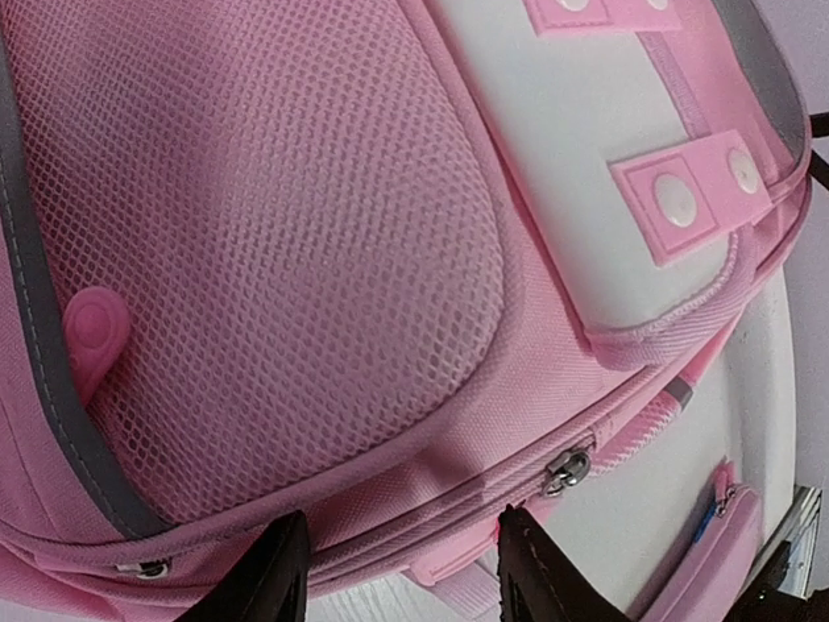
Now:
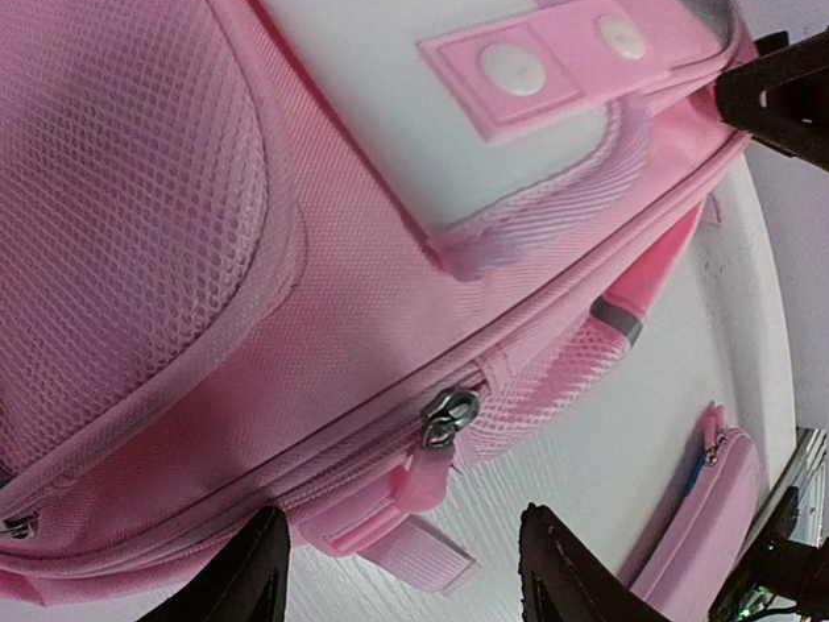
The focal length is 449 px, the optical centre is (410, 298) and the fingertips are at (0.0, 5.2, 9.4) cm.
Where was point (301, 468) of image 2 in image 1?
[446, 514]
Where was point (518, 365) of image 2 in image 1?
[615, 430]
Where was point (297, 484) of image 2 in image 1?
[442, 526]
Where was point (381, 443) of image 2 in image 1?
[511, 492]
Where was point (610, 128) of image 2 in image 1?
[730, 255]
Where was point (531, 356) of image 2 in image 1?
[624, 422]
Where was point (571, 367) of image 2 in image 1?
[636, 426]
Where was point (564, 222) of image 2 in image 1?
[696, 335]
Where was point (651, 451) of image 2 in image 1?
[669, 499]
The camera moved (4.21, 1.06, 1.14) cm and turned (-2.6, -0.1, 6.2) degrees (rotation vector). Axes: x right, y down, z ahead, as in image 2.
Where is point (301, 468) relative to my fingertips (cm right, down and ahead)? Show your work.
Match in image 1: (446, 514)
Lens distortion: too large to triangulate
Depth by eye: about 9.2 cm
Right of the camera: about -2.4 cm
Down from the camera: about 3.8 cm
Offset = (right, down, depth) - fingertips = (-2.4, 3.8, 9.2) - (0.0, 5.2, 9.4) = (-2.4, -1.4, -0.2) cm
Between the fingers? maybe
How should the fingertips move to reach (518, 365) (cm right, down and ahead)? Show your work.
Match in image 1: (615, 430)
Lens distortion: too large to triangulate
Depth by eye: about 10.9 cm
Right of the camera = (x - centre x) * depth / focal length = (518 - 410) * 10.9 / 449 = 2.6 cm
Down from the camera = (y - centre y) * depth / focal length = (365 - 298) * 10.9 / 449 = 1.6 cm
Offset = (right, down, depth) - fingertips = (2.6, 1.6, 10.9) - (0.0, 5.2, 9.4) = (2.6, -3.6, 1.5) cm
Between the fingers? no
